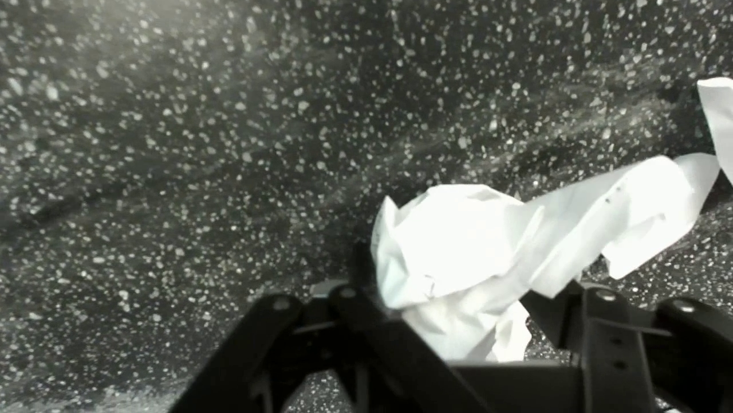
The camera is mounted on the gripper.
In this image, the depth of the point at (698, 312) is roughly 11.2 centimetres.
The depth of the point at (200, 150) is 14.5 centimetres.
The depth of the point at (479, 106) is 14.5 centimetres.
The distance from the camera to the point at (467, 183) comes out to 15.9 centimetres.
